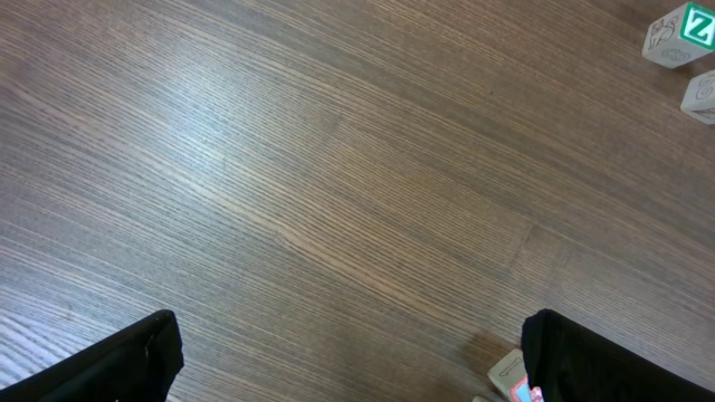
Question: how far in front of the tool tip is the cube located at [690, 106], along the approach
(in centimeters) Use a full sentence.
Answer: For the fingertips to be even with the cube located at [690, 106], the arm must advance 22 cm.

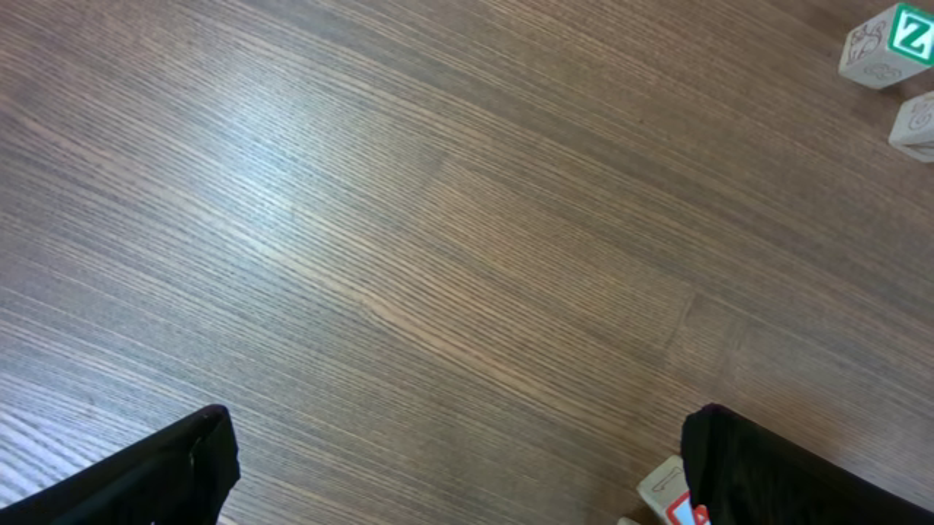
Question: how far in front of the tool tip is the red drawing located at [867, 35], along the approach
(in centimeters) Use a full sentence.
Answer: For the fingertips to be even with the red drawing located at [867, 35], the arm must advance 24 cm.

